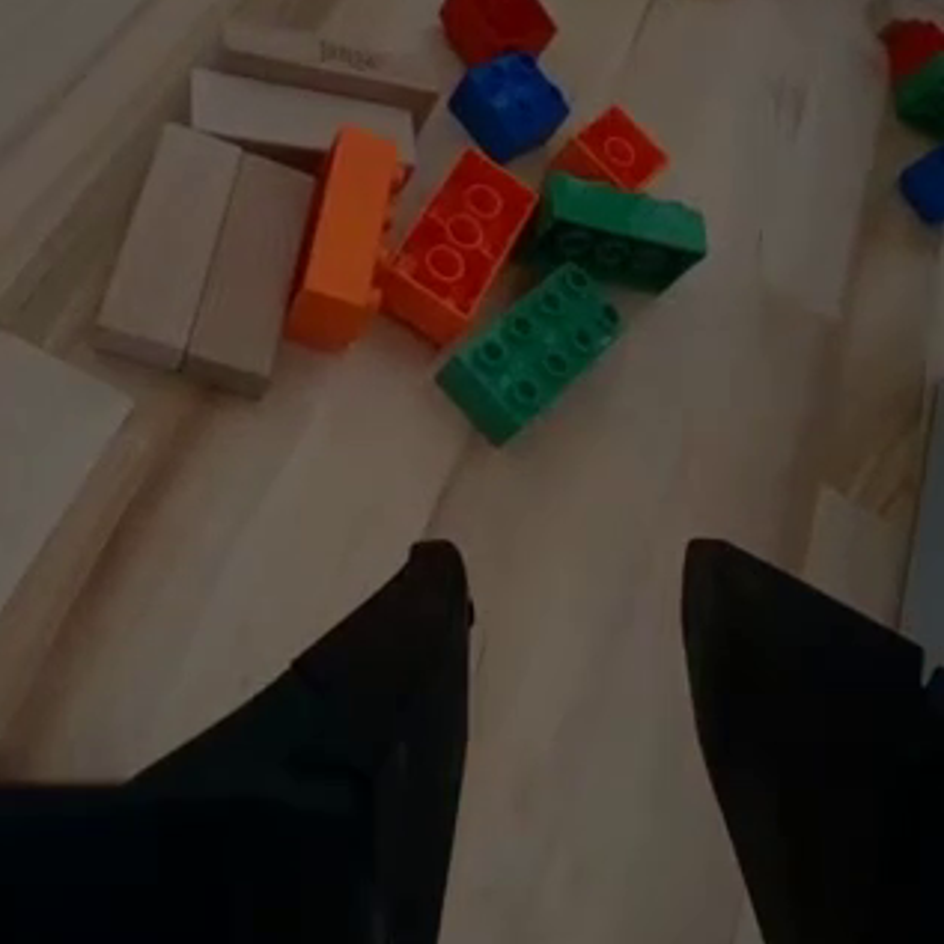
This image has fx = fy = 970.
[request] Cropping away the half of the image without the tan wooden block at (x=150, y=305), which half would be kept, right or left?
[reply] left
[request] Suppose the tan wooden block at (x=150, y=305) stays put and the green brick at (x=507, y=373) gets nudged toward it. Seen from the camera, does the green brick at (x=507, y=373) slide right or left?
[reply] left
